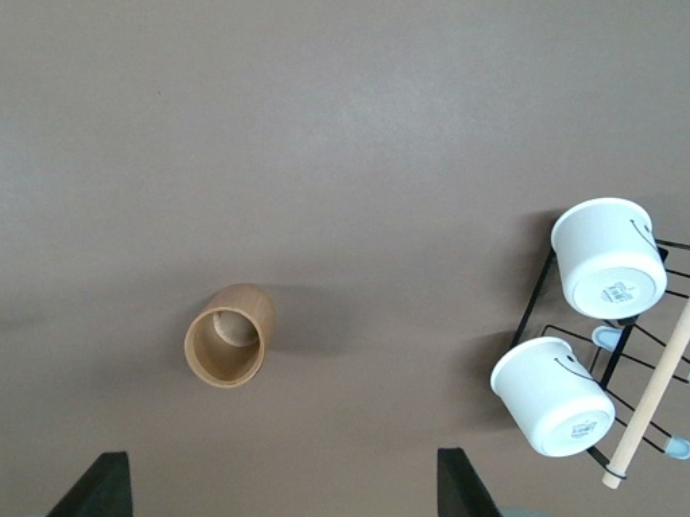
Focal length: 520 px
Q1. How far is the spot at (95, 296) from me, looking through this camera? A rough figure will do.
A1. 61 cm

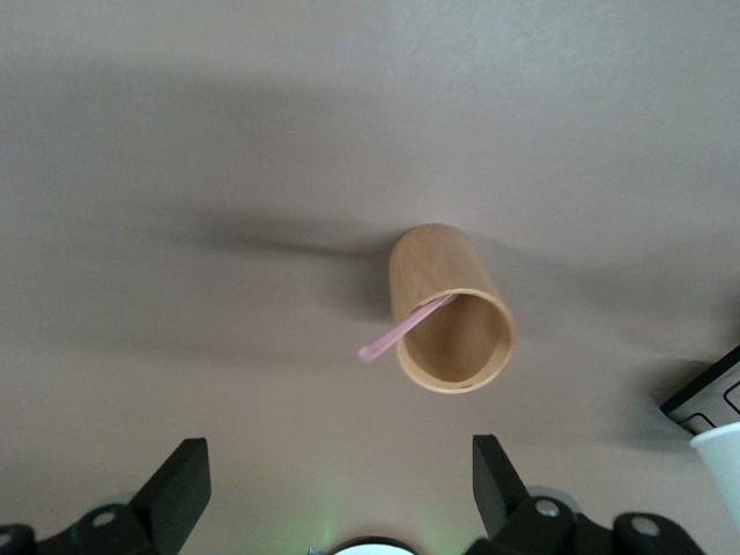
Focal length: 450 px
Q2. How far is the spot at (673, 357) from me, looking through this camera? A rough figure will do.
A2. 45 cm

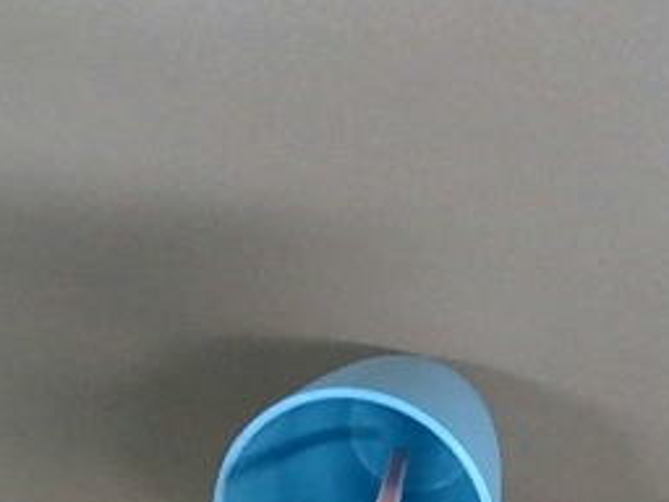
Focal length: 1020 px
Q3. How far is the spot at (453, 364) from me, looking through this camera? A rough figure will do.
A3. 36 cm

